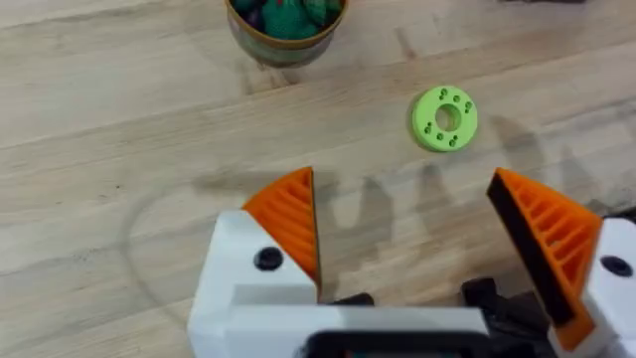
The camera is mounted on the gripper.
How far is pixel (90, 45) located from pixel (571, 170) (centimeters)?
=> 67.2 centimeters
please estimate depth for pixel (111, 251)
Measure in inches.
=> 17.0 inches
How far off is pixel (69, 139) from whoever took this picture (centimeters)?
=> 42.8 centimeters
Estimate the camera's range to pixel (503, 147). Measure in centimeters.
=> 51.6 centimeters
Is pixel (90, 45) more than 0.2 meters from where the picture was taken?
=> Yes
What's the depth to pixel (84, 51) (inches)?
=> 17.1 inches
